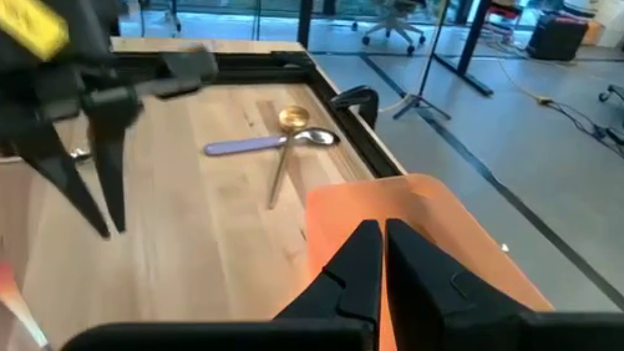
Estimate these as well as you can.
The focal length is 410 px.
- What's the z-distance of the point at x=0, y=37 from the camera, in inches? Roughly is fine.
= 8
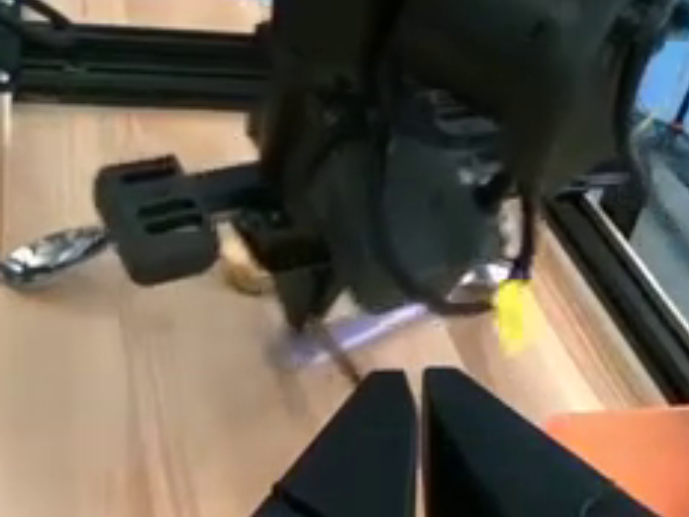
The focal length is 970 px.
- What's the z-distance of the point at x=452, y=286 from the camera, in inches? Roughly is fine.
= 14
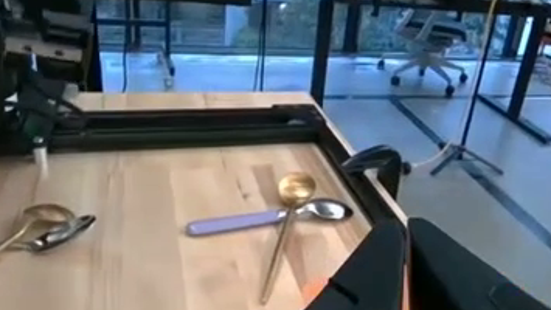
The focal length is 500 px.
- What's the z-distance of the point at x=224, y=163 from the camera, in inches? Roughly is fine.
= 24
